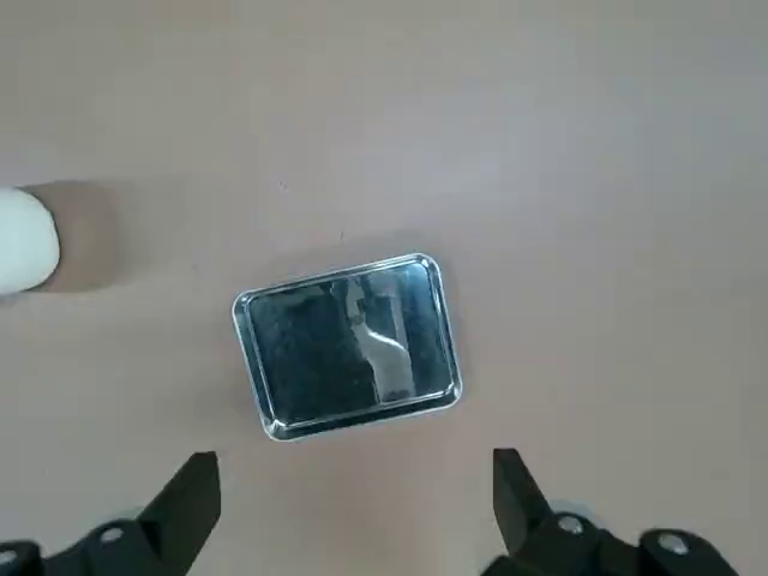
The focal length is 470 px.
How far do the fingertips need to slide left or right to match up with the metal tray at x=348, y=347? left: 4.1 centimeters
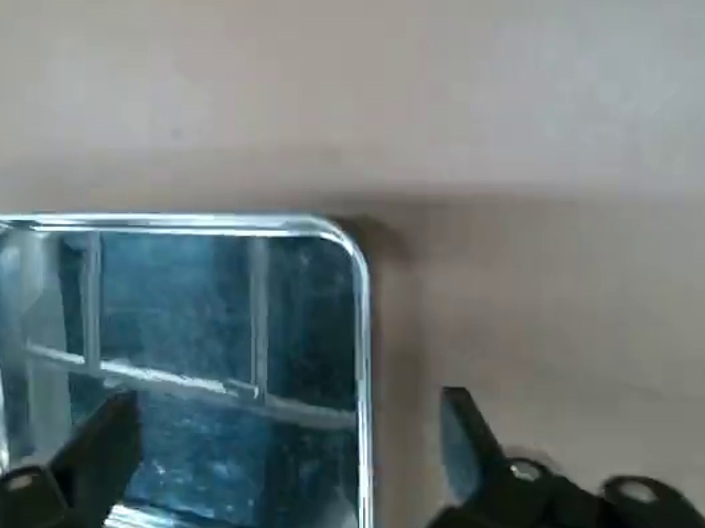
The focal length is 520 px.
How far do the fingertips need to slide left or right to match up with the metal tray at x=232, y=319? left: 3.8 centimeters
